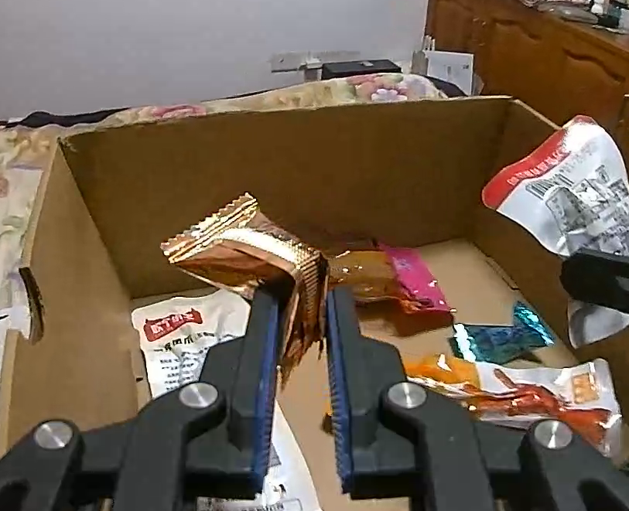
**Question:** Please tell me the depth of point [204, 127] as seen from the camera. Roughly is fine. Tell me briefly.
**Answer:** Point [204, 127] sits about 25 centimetres away.

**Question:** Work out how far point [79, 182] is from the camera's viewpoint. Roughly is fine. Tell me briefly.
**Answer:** The depth is 24 centimetres.

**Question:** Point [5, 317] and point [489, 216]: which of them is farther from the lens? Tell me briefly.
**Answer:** The more distant is point [489, 216].

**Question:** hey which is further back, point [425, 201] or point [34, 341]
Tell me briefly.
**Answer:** Point [425, 201] is the more distant one.

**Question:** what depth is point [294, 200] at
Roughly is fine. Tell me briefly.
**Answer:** About 30 centimetres.

